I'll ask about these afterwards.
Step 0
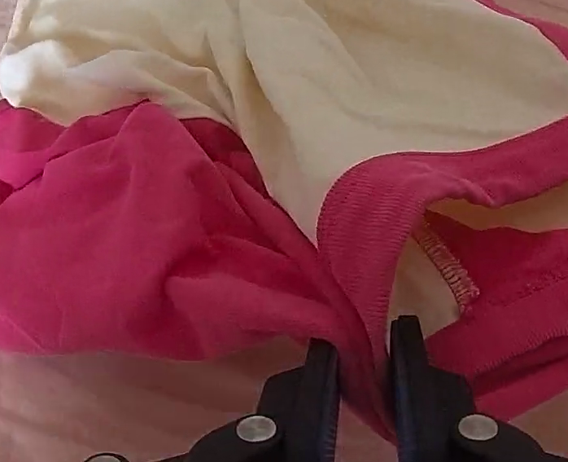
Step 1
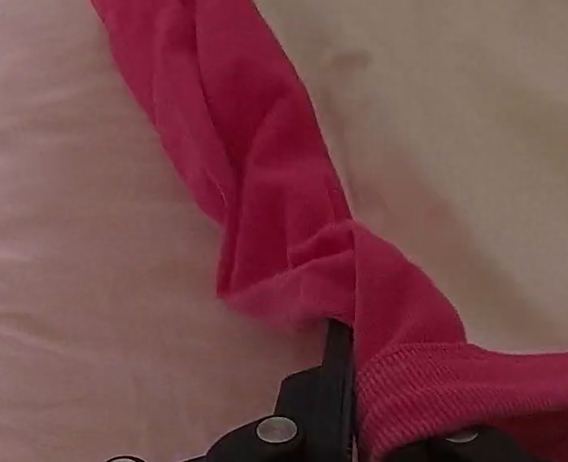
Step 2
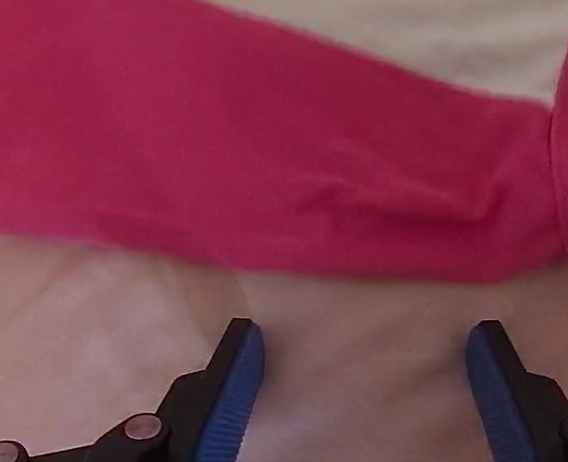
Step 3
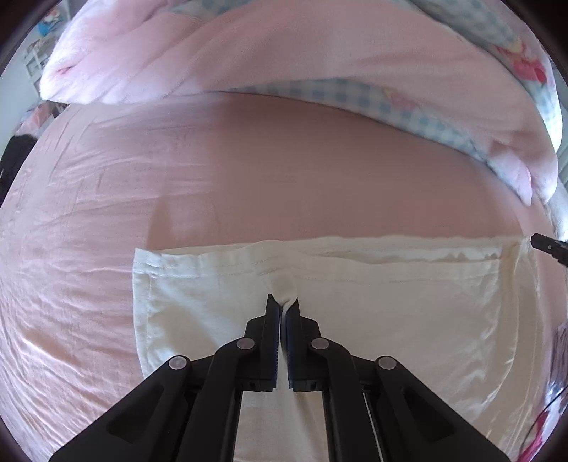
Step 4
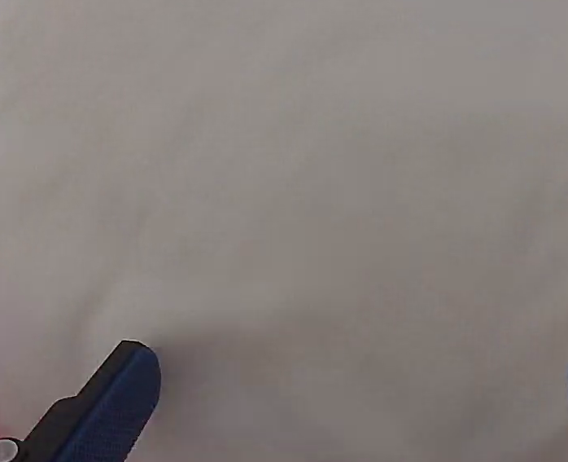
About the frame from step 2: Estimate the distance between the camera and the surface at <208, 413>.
8.0 cm
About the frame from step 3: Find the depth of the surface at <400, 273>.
16.3 cm
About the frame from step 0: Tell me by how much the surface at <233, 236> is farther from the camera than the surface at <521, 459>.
7.6 cm
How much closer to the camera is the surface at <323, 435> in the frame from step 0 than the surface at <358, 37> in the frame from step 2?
5.7 cm
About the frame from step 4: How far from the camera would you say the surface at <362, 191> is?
12.8 cm
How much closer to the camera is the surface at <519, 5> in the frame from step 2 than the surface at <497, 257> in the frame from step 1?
4.4 cm
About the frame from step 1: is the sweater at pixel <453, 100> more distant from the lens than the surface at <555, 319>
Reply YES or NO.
YES
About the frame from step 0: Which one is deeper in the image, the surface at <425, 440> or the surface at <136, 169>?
The surface at <136, 169>
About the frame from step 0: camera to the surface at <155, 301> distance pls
13.6 cm
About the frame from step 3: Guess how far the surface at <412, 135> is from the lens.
25.0 cm
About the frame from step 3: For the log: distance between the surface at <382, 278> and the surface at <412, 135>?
23.1 cm
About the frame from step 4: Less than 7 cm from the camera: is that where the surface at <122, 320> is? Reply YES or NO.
NO
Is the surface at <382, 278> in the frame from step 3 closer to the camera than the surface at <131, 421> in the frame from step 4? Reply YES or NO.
NO
